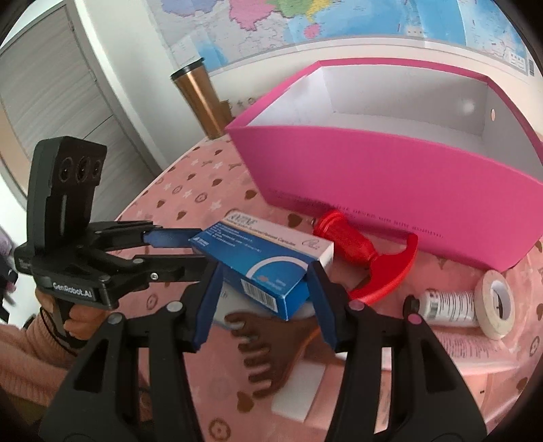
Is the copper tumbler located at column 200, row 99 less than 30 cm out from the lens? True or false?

false

